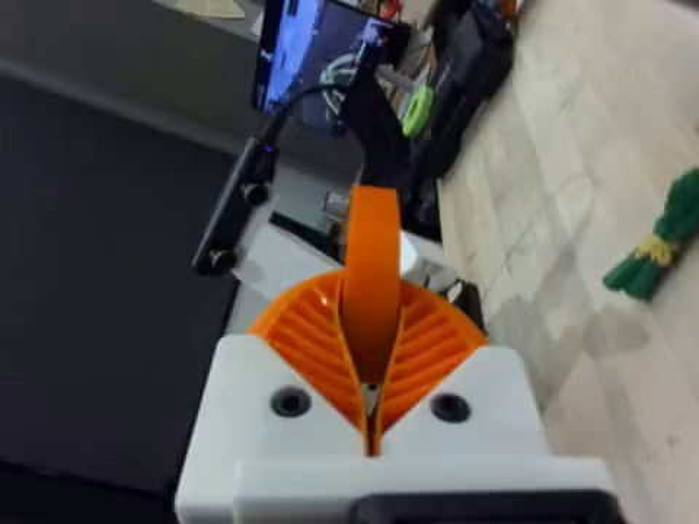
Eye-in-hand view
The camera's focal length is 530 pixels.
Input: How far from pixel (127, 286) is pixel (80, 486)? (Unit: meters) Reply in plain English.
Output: The distance separating pixel (80, 486) and pixel (127, 286) is roughly 0.964 m.
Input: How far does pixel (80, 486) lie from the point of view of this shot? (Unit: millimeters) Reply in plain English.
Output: The depth of pixel (80, 486) is 1751 mm.
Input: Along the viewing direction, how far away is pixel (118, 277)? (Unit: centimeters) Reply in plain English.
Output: Pixel (118, 277) lies at roughly 248.0 cm from the camera.
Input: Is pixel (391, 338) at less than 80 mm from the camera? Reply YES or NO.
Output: NO.
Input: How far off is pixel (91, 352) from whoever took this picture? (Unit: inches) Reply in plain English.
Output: From the lens, pixel (91, 352) is about 86.7 in away.
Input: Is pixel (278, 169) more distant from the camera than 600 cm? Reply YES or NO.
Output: NO.
